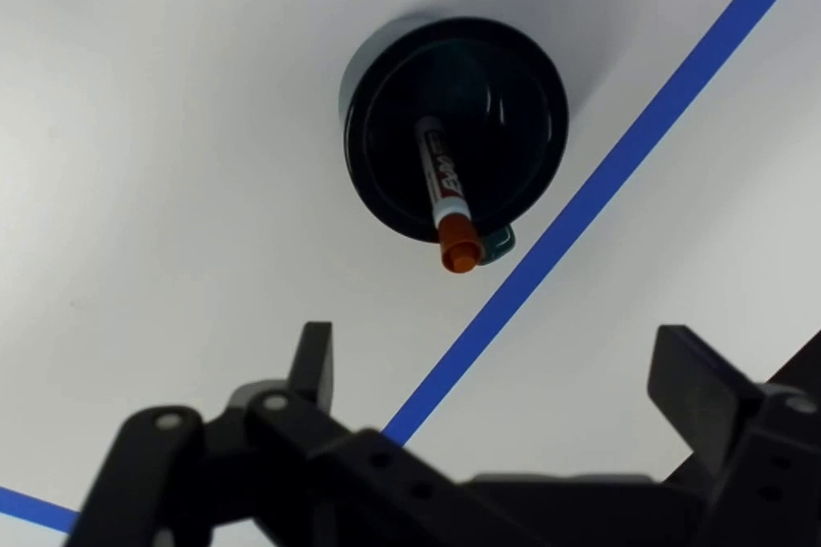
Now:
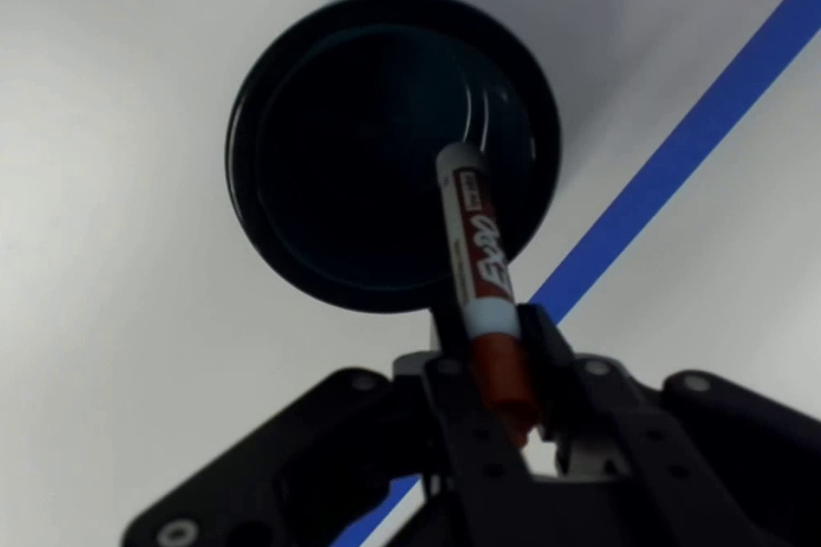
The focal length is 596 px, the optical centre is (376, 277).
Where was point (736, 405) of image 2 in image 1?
on the gripper
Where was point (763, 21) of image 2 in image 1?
[693, 48]
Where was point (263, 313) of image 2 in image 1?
[317, 266]
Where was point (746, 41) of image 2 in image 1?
[681, 62]
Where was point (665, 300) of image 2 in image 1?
[624, 258]
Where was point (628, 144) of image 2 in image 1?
[599, 135]
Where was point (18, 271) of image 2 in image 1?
[123, 228]
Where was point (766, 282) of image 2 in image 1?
[697, 244]
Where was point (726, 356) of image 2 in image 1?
[669, 305]
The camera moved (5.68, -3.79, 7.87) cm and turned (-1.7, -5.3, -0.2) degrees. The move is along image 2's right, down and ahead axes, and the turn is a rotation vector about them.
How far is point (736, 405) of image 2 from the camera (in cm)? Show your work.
Match in image 1: it moves with the camera, so can't triangulate
Estimated depth ≈ 11.3 cm
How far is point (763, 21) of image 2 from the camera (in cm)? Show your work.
Match in image 1: (693, 48)
Lens distortion: small
Without the rotation = (693, 48) rotated by (1.7, 5.3, 0.2) degrees = (773, 15)
Parallax in x = 773 - 763 = 10 px
Pixels from centre = 773 - 376 = 397 px
Depth = (focal length · move right - pixels from centre · move ahead) / parallax = (596 · 5.68 - 397 · 7.87) / 10 = (3385.28 - 3124.39) / 10 = 260.89 / 10 = 26.1 cm
